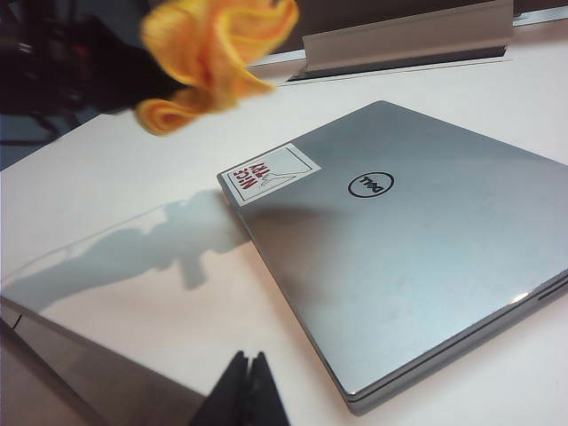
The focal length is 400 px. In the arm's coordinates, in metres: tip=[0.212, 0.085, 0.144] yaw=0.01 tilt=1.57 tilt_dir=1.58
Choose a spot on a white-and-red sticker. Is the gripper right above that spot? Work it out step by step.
White-and-red sticker: pixel (271, 173)
Spot straight below the gripper: below the picture
Gap right in the picture ≈ -0.043 m
Gap up in the picture ≈ 0.326 m
Picture right, in the arm's axes = (cos(yaw), sin(yaw)) = (cos(0.01), sin(0.01)) = (1.000, 0.010)
Picture up, in the arm's axes = (-sin(yaw), cos(yaw)) = (-0.010, 1.000)
Move = gap right × picture right + gap up × picture up = -0.043 × (1.000, 0.010) + 0.326 × (-0.010, 1.000) = (-0.046, 0.326) m
New position = tip + move = (0.212, 0.085) + (-0.046, 0.326) = (0.166, 0.411) m
Length of the move = √((-0.046)² + 0.326²) = 0.329 m
Lined up (within 0.02 m)? 0.329 ≥ 0.02, so no
